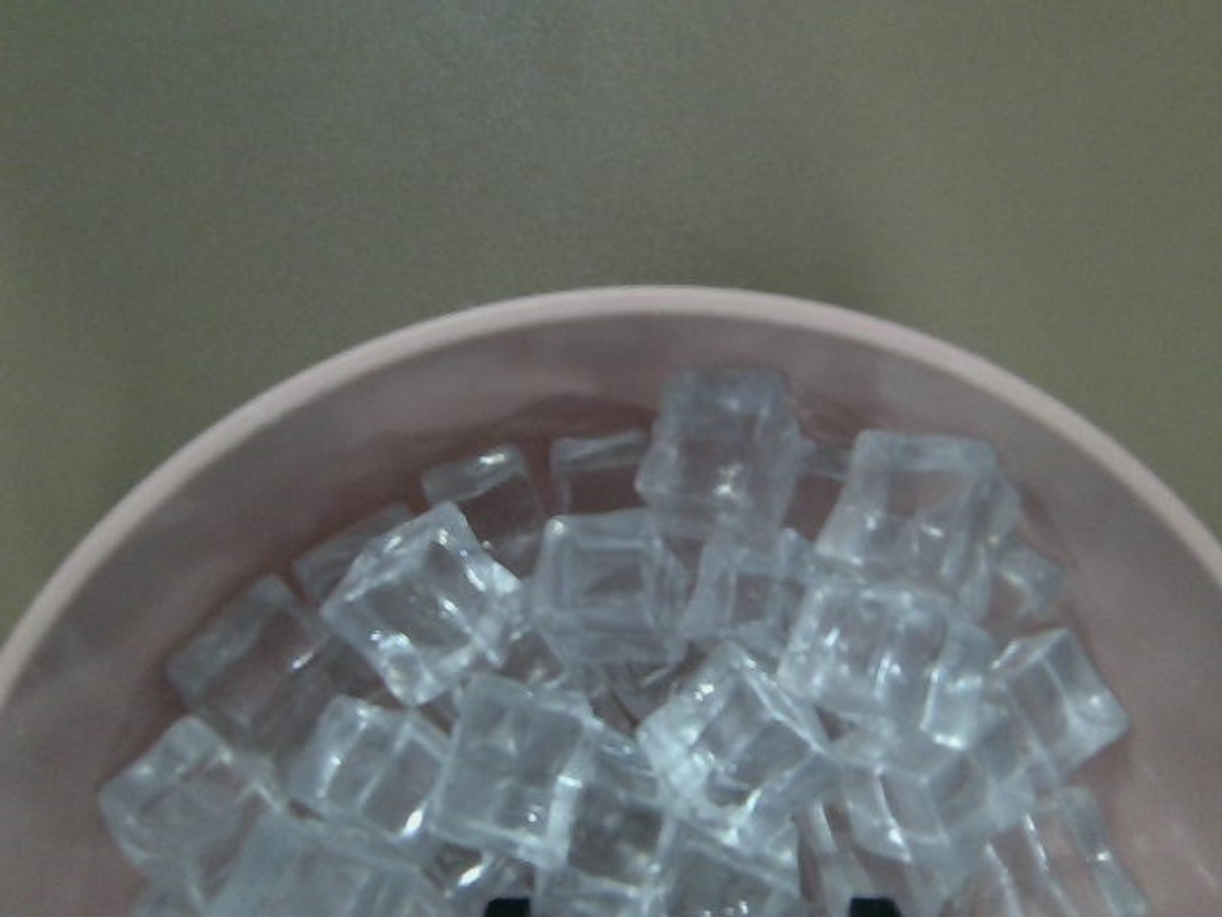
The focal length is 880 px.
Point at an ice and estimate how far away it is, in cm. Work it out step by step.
Pixel: (426, 606)
Edge pixels: (372, 543), (480, 667)
Apparent size = √((480 − 372)² + (667 − 543)²) = 164 px
True size ≈ 3.0 cm
Depth = focal length × true size ÷ apparent size = 880 × 3.0 ÷ 164 = 16.1 cm
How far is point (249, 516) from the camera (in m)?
0.140
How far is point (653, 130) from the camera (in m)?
0.212
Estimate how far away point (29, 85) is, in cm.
20.5
